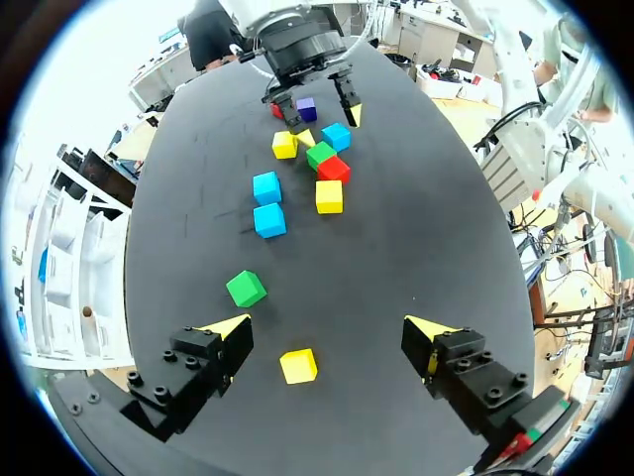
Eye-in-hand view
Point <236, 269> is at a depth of 0.249 m.
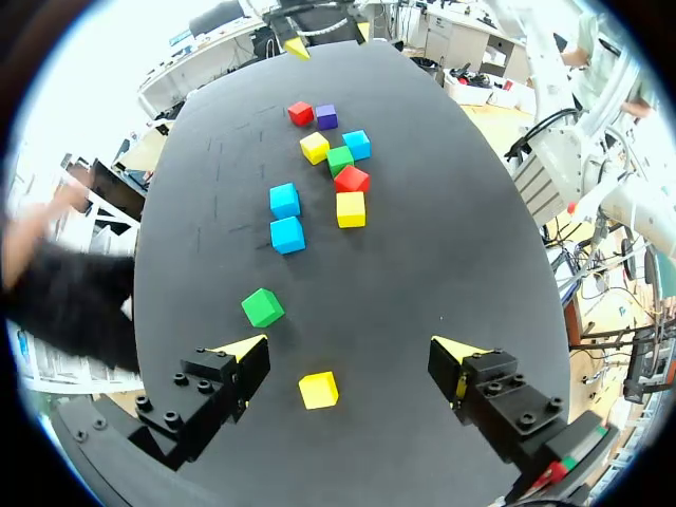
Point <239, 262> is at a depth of 0.260 m.
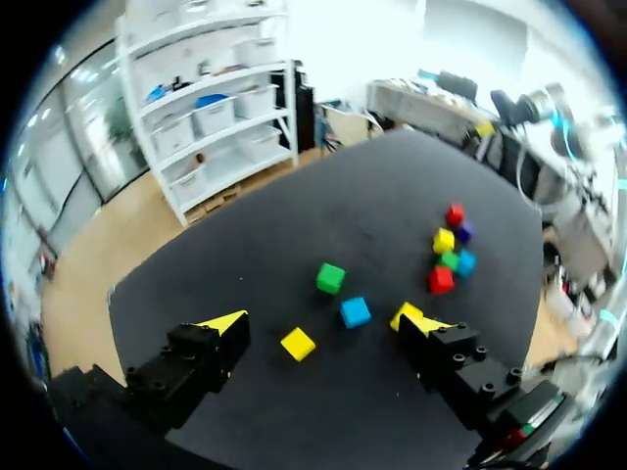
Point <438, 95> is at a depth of 1.802 m.
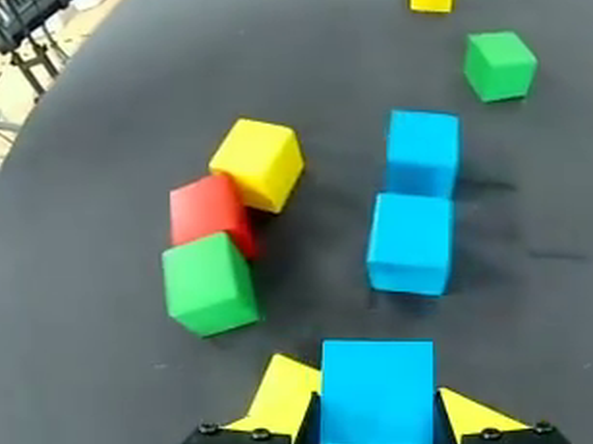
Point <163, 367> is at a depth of 0.176 m.
